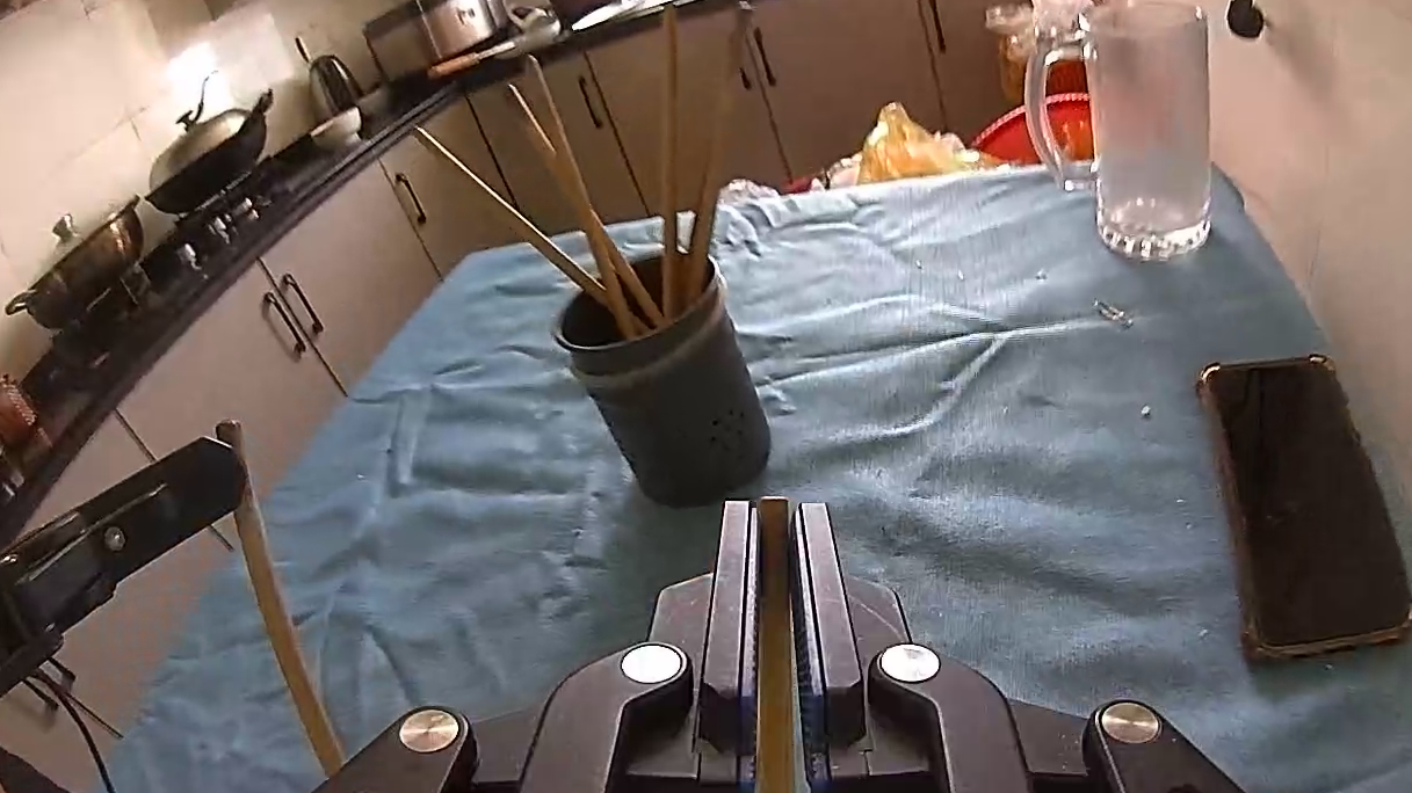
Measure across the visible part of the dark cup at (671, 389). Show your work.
Actual size ≈ 7.1 cm
Edge pixels: (600, 412), (746, 366)
Size in pixels = √((746 − 600)² + (412 − 366)²) = 153 px
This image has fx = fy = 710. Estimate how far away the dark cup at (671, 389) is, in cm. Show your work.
Distance = focal length × actual size / size in pixels = 710 × 7.1 / 153 = 32.9 cm
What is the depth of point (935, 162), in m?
0.859
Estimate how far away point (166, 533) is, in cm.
11.4
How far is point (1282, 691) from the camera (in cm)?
18.3
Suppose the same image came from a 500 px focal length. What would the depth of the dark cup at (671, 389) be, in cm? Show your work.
Distance = focal length × actual size / size in pixels = 500 × 7.1 / 153 = 23.2 cm
